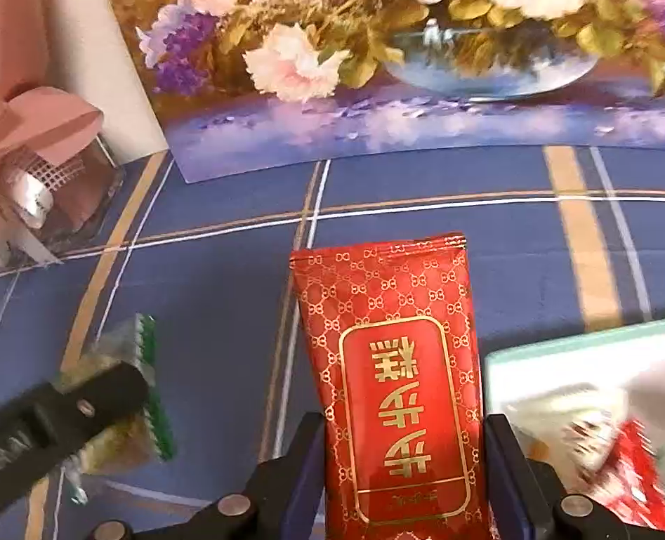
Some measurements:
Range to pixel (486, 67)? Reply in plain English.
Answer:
The camera depth at pixel (486, 67) is 11.8 inches.
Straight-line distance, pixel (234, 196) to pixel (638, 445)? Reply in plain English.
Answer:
Pixel (234, 196) and pixel (638, 445) sit about 14.8 inches from each other.
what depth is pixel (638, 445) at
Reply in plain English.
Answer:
From the look of it, pixel (638, 445) is 5.2 inches from the camera.
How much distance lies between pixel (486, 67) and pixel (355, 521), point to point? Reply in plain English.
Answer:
The distance of pixel (486, 67) from pixel (355, 521) is about 12.7 inches.
